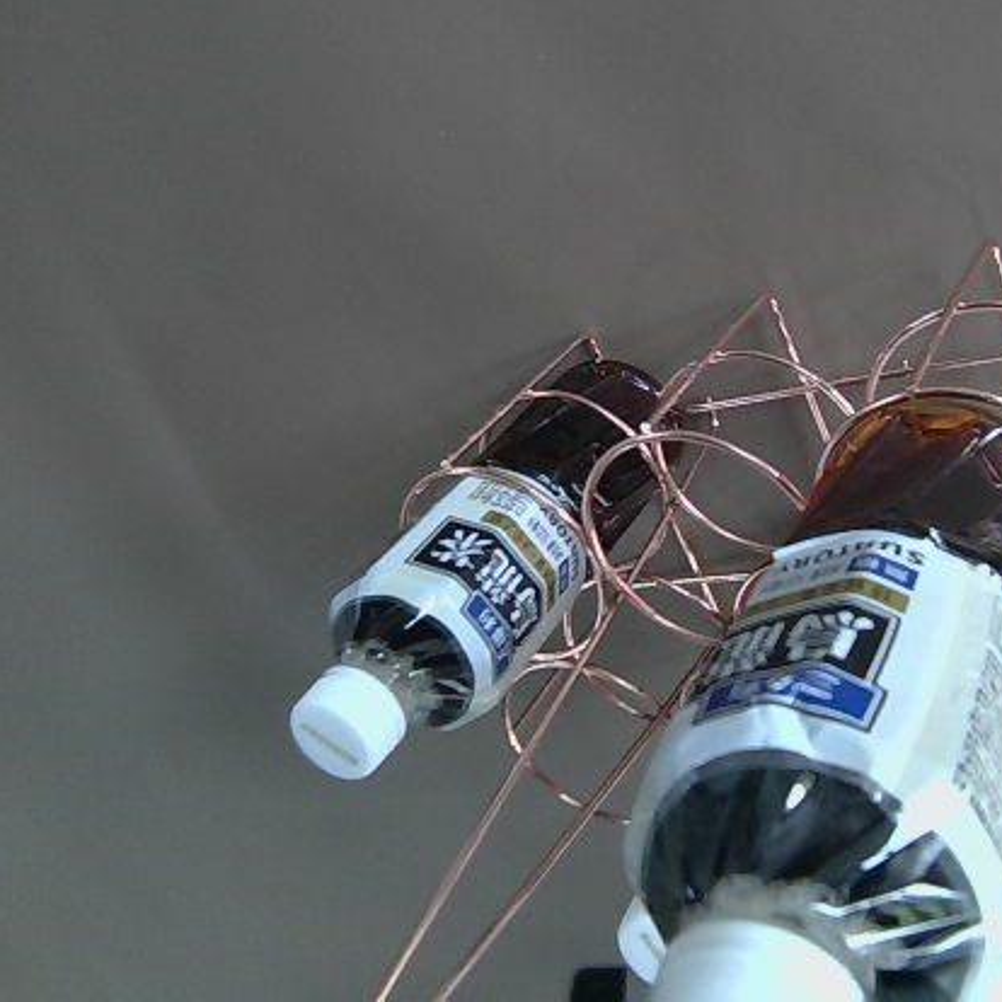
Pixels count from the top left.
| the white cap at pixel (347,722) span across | 3 centimetres |
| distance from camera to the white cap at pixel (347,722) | 31 centimetres |
